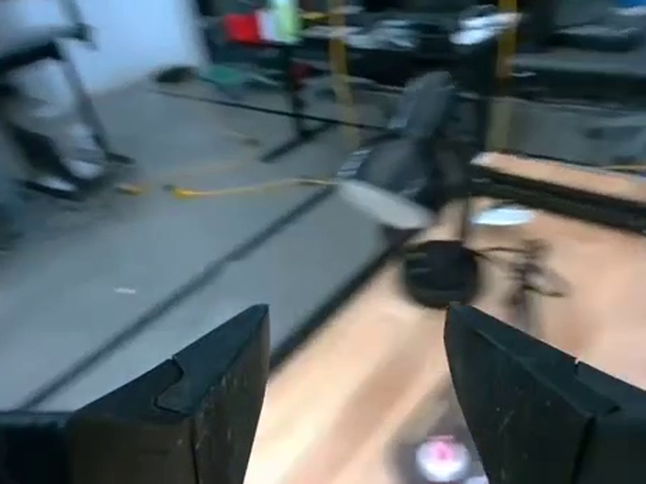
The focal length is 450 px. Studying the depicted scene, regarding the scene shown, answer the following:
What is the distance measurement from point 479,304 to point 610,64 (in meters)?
0.64

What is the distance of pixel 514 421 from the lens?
76mm

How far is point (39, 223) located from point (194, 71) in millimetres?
2334

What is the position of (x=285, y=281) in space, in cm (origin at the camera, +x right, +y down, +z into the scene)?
(-17.4, 17.9, 206.7)

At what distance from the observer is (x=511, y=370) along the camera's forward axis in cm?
7.6

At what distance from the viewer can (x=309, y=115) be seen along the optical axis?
11.667 feet

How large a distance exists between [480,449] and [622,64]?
3.466ft

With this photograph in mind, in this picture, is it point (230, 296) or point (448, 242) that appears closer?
point (448, 242)

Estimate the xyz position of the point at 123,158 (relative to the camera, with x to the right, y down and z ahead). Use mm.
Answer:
(-1397, -584, 3145)

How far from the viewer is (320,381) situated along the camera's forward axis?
0.55 metres

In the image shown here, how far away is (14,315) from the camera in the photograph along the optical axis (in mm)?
2089

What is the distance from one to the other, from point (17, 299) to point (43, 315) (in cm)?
25.1

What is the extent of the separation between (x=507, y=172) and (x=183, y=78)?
4291 mm

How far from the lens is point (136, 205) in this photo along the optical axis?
2820mm

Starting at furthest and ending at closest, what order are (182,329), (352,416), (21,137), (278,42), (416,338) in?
1. (21,137)
2. (278,42)
3. (182,329)
4. (416,338)
5. (352,416)

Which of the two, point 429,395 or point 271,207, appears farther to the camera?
point 271,207

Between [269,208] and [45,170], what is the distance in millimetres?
1441

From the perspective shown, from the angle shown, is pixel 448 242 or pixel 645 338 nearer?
pixel 645 338

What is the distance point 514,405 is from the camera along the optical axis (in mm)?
76

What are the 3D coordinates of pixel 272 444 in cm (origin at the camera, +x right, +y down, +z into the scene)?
(-5.5, 22.1, 48.8)

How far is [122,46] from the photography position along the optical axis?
13.408 feet

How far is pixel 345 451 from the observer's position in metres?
0.47

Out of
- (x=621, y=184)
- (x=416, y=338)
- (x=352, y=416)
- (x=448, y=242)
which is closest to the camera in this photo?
(x=352, y=416)
